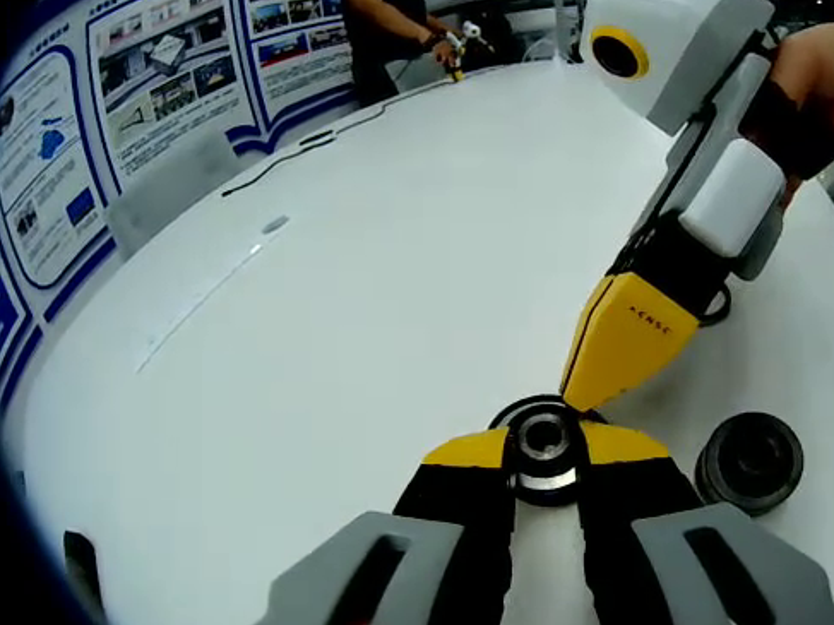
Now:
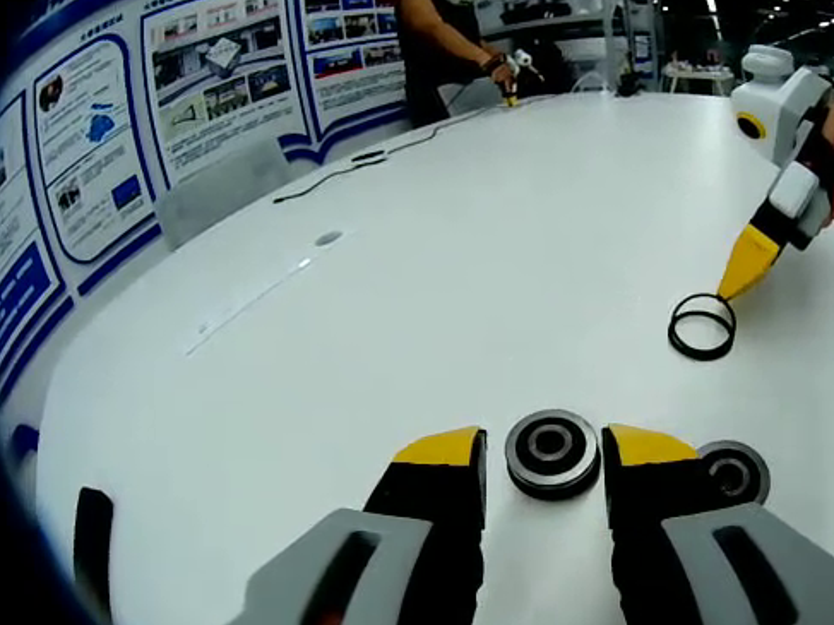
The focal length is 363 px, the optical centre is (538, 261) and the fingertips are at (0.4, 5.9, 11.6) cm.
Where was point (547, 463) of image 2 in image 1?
[539, 460]
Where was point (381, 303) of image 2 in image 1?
[331, 290]
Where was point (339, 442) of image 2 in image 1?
[306, 455]
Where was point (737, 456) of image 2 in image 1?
[765, 429]
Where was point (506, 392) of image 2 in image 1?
[479, 381]
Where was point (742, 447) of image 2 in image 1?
[768, 419]
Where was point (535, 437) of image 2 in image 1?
[525, 430]
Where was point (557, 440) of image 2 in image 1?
[547, 435]
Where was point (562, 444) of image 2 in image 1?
[554, 439]
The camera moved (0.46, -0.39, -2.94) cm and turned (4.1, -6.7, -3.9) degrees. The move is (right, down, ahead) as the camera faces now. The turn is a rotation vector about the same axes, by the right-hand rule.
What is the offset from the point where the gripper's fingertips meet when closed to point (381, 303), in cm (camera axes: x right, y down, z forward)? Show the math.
Same point in image 1: (331, 290)
Lens distortion: too large to triangulate
Estimated depth ~ 28.8 cm
Right of the camera ~ -13.4 cm
Down from the camera ~ 3.6 cm
From the fingertips = (right, down, depth) - fingertips = (-13.4, 3.6, 28.8) - (0.4, 5.9, 11.6) = (-13.8, -2.3, 17.2) cm
Between the fingers? no
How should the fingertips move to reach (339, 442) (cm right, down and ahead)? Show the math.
Same point in image 1: (306, 455)
Lens distortion: too large to triangulate
Estimated depth ~ 17.0 cm
Right of the camera ~ -11.6 cm
Down from the camera ~ 10.6 cm
From the fingertips = (right, down, depth) - fingertips = (-11.6, 10.6, 17.0) - (0.4, 5.9, 11.6) = (-12.0, 4.7, 5.4) cm
Between the fingers? no
